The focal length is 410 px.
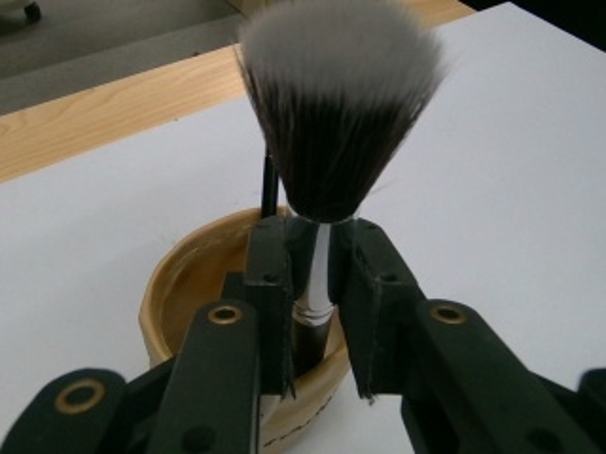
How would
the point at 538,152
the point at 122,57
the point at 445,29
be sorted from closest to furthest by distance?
the point at 538,152 → the point at 445,29 → the point at 122,57

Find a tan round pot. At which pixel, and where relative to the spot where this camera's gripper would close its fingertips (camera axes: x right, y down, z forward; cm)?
[182, 284], offset (-4.3, 1.3, 2.6)

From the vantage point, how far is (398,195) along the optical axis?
0.272 meters

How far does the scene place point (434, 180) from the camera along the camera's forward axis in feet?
0.932

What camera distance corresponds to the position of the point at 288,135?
0.224ft

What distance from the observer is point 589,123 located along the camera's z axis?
0.343 m

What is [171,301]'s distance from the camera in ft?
0.443

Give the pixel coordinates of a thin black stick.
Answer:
(267,184)

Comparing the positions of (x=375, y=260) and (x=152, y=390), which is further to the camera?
(x=375, y=260)

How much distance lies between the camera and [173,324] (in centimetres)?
13.6

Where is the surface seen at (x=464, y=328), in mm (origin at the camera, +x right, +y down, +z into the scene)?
(26, 17, 69)

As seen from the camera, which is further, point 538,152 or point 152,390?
point 538,152

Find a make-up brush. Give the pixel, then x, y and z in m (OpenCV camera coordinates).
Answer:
[338, 123], at (0.005, -0.016, 0.064)

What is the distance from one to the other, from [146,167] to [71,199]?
0.050 meters

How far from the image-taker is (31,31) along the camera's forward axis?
4.600 feet

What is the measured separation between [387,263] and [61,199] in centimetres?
22.4

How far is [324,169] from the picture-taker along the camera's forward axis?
0.233ft

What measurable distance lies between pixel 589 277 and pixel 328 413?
0.176 metres

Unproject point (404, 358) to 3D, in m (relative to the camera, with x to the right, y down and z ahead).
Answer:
(0.019, 0.024, 0.078)

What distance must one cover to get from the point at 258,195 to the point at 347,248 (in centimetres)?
17.6
